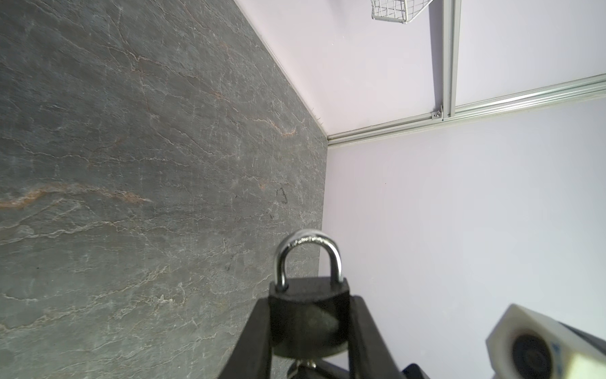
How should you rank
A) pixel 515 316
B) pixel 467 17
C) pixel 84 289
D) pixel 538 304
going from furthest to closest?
pixel 538 304, pixel 467 17, pixel 84 289, pixel 515 316

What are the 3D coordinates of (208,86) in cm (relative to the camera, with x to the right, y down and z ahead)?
(-15.7, -16.2, 37.8)

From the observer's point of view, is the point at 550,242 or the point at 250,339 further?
the point at 550,242

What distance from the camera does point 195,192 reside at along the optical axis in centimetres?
34.2

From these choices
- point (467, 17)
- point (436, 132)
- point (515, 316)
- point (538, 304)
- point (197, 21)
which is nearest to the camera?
point (515, 316)

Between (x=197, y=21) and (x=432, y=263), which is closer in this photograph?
(x=197, y=21)

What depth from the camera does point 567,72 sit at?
53.9 centimetres

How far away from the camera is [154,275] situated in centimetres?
28.5

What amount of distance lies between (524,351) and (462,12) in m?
0.57

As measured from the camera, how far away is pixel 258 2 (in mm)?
482

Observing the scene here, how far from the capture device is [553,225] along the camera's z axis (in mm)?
523

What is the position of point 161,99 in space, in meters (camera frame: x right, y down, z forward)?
(-0.191, -0.114, 0.307)

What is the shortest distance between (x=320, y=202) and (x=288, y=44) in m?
0.43

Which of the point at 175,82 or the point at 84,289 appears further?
the point at 175,82

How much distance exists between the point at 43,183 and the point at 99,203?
0.04m

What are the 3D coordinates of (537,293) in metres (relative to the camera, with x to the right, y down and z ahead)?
(0.516, 0.213, 0.502)

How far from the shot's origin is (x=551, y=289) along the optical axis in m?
0.49

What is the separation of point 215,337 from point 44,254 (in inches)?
9.27

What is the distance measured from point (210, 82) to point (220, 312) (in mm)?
352

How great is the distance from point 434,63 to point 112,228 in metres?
0.71

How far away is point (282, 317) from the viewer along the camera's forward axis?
0.09 metres

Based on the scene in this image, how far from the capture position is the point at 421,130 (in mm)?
736

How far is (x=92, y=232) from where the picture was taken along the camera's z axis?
0.776ft
